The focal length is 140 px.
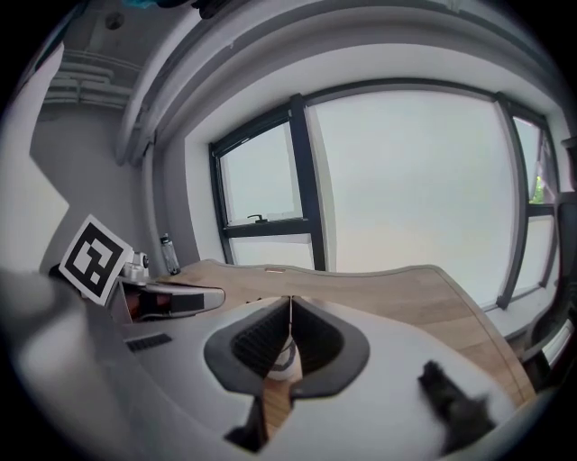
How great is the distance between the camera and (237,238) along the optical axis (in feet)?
4.087

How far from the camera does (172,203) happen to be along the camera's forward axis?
1.117 m

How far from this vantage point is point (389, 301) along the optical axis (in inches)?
11.35

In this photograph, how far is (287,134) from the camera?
2.827ft

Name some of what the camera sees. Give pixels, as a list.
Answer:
- cup (284, 360)

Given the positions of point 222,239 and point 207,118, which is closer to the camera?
point 207,118

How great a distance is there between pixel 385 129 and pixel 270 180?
2.841 feet

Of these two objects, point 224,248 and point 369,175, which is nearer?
point 369,175

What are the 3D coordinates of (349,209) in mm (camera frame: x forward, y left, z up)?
(815, -370, 129)

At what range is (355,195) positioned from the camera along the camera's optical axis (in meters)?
0.782

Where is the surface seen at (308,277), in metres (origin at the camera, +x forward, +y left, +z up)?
(0.505, -0.070, -0.186)

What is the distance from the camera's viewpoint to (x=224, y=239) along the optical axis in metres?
1.246

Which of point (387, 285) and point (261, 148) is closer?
point (387, 285)

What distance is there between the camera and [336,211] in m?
0.851

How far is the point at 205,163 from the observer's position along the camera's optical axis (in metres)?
1.088

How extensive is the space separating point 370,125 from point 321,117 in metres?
0.326

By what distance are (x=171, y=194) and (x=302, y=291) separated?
1.534 metres

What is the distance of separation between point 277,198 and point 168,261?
2.817 ft
